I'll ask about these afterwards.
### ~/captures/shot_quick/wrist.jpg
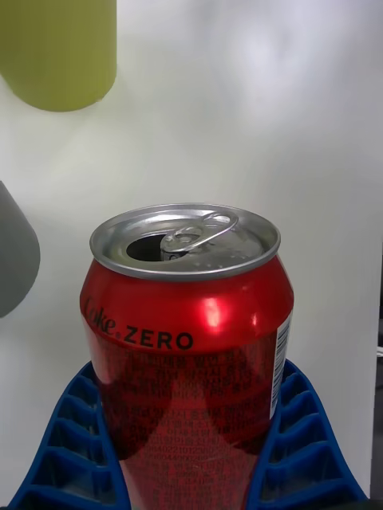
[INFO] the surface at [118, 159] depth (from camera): 43 cm
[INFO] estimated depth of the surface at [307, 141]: 48 cm
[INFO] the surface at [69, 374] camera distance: 34 cm
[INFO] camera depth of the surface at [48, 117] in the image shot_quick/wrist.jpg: 43 cm
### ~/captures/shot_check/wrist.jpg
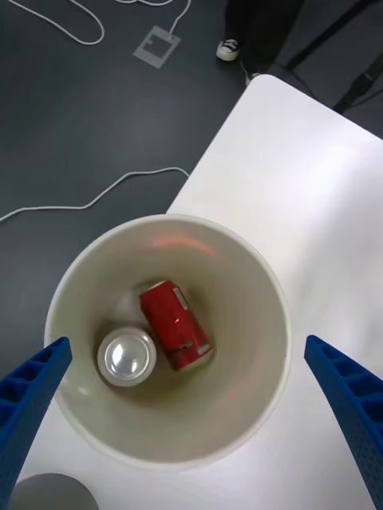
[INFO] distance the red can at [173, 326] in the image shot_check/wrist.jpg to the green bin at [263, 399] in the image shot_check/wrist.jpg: 17 cm
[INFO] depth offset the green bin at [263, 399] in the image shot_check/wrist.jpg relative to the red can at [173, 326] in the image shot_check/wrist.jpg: -14 cm
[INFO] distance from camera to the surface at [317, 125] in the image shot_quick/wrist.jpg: 49 cm
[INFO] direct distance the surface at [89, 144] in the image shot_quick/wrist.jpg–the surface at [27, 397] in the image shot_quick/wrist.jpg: 32 cm
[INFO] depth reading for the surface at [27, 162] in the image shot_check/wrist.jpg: 130 cm
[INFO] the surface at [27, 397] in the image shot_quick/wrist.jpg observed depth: 33 cm
